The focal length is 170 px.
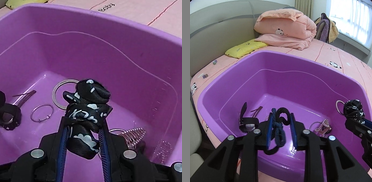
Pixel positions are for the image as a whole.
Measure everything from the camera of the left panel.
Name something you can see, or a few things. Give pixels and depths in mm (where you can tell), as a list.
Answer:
- thin silver hoop (42, 112)
- silver ring (54, 97)
- pink pearl clip (132, 135): 280 mm
- black watch (7, 114): 326 mm
- purple plastic tub (175, 46): 172 mm

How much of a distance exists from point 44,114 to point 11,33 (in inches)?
7.43

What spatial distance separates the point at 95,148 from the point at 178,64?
0.146m

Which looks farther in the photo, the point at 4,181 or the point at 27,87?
the point at 27,87

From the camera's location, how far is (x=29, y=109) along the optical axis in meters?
0.358

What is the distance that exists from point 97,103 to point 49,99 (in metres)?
0.270

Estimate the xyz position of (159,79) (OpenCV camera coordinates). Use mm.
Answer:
(97, -16, 219)

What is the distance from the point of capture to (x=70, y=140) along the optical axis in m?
0.105

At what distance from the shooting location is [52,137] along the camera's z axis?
0.307ft

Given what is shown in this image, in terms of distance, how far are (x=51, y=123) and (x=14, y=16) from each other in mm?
238

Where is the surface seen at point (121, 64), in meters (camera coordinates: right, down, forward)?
(0.049, -0.041, 0.254)

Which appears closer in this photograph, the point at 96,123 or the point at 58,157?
the point at 58,157

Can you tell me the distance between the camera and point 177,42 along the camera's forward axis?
0.169 meters

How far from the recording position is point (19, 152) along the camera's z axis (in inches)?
11.69

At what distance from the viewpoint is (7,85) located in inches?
13.53

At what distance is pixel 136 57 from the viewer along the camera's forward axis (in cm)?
22.5

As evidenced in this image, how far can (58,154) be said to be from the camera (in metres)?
0.080

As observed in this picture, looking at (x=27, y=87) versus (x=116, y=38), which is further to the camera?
(x=27, y=87)
